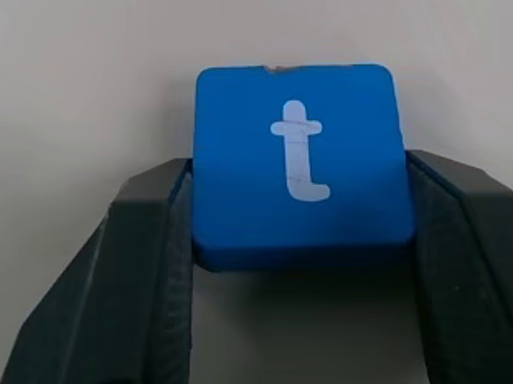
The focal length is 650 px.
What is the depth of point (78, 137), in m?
0.11
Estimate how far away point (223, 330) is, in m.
0.10
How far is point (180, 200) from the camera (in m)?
0.08
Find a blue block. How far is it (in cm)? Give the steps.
Location: (301, 182)
Edges: (193, 169), (404, 164)
Size in the image = sqrt((404 - 193)^2 + (169 - 164)^2) = 211 px
Actual size ≈ 3.1 cm
Distance from the camera = focal length * actual size / size in the image = 650 * 3.1 / 211 = 9.5 cm
